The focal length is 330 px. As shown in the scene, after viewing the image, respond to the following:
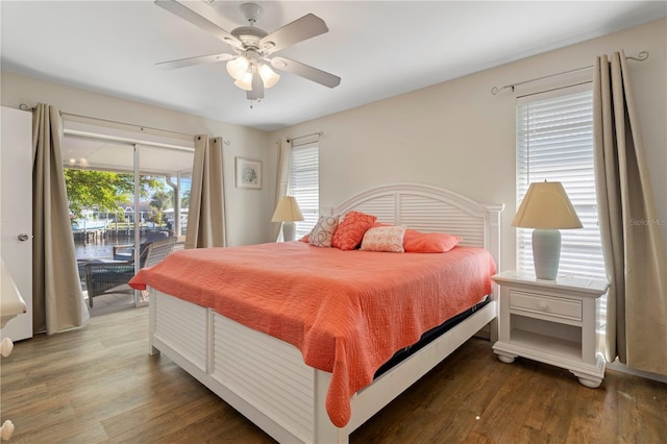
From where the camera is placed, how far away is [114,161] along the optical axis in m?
3.80

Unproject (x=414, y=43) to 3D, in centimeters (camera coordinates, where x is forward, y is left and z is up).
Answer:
(253, -62, 138)

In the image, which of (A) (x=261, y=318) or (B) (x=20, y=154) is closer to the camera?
(A) (x=261, y=318)

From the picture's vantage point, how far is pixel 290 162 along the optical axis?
4828 millimetres

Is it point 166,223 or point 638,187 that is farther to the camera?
point 166,223

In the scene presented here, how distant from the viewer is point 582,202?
251 cm

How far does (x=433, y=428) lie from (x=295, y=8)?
2591 millimetres

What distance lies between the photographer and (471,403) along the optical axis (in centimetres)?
193

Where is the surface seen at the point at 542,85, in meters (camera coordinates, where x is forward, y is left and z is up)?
(2.68, -1.71, 1.12)

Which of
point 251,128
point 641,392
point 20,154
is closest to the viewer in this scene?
point 641,392

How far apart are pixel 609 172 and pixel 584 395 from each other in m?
1.47

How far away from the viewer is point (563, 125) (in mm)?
2613

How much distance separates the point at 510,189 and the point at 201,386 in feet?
9.38

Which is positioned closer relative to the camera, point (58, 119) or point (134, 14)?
point (134, 14)

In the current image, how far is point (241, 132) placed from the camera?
4.84 meters

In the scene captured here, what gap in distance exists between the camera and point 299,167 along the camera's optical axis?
4785 millimetres

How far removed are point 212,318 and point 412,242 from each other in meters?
1.68

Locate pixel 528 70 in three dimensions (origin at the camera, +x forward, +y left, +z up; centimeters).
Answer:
(276, -165, 128)

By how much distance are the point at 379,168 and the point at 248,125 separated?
2237 millimetres

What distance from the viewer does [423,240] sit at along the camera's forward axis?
8.99 ft

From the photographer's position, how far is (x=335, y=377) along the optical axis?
1237 mm

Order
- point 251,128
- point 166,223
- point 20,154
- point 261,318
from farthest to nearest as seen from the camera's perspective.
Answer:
point 251,128
point 166,223
point 20,154
point 261,318

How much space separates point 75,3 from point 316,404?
2.74m
